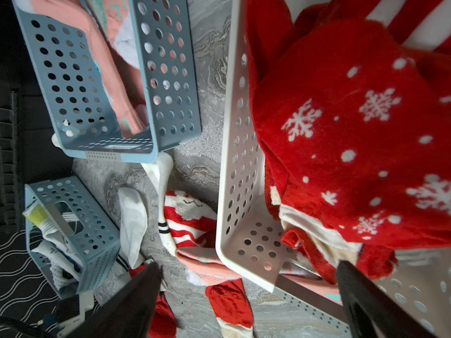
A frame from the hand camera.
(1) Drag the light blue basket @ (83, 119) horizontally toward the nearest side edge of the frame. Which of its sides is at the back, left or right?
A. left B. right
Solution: B
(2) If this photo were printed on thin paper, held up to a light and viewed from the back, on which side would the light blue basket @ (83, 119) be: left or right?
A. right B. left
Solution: A
